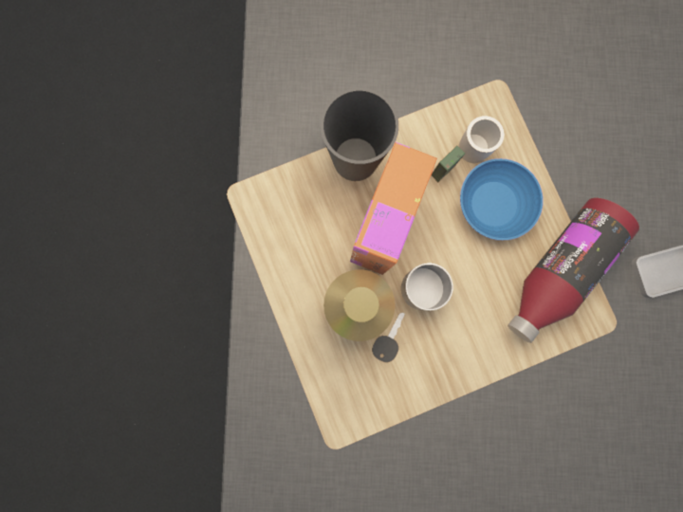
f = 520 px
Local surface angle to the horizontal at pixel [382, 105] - 83 degrees
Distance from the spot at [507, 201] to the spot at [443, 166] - 100 millimetres
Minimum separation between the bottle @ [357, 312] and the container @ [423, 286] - 19 millimetres
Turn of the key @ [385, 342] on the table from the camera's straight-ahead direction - 23 degrees
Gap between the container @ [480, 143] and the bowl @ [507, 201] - 5 millimetres
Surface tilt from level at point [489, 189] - 0 degrees
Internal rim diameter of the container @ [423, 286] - 46 millimetres
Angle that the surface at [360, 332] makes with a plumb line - 38 degrees
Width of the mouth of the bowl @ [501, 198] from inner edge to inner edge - 86 millimetres
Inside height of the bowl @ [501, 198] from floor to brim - 26 millimetres
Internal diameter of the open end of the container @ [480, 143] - 33 millimetres
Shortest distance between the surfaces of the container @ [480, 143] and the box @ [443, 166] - 12 millimetres
